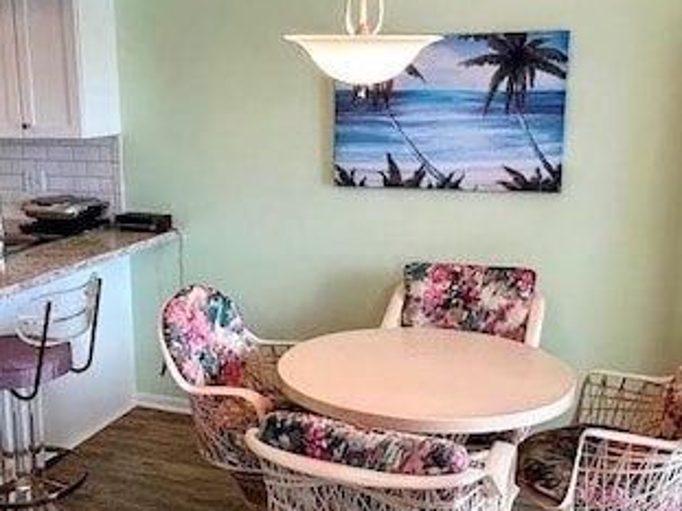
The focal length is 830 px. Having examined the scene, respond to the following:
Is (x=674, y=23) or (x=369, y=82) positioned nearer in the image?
(x=369, y=82)

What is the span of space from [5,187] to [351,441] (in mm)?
3183

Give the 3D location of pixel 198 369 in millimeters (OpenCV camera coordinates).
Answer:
(-519, 412, 2981)

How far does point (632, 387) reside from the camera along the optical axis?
349cm

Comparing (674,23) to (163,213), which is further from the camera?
(163,213)

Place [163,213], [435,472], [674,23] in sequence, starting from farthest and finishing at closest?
1. [163,213]
2. [674,23]
3. [435,472]

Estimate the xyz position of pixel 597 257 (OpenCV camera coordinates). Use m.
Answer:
(1.06, 0.01, 3.58)

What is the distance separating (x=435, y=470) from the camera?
188cm

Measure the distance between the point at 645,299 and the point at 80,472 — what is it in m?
2.56

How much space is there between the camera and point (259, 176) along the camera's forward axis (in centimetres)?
402

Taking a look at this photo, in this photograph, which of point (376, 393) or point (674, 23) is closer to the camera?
point (376, 393)

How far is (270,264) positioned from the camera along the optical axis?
13.4 ft

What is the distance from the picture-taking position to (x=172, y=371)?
2.85m

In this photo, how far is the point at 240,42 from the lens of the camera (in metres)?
3.93

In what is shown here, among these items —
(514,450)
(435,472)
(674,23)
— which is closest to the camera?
(435,472)

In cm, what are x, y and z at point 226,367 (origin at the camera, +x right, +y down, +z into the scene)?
(-44, 43, 316)

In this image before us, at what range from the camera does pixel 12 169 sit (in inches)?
173

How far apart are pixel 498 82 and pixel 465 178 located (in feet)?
1.39

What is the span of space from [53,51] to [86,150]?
1.91ft

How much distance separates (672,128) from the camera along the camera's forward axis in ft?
11.2

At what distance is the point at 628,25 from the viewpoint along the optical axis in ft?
11.1

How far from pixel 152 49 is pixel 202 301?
158 cm

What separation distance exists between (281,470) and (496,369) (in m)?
0.99
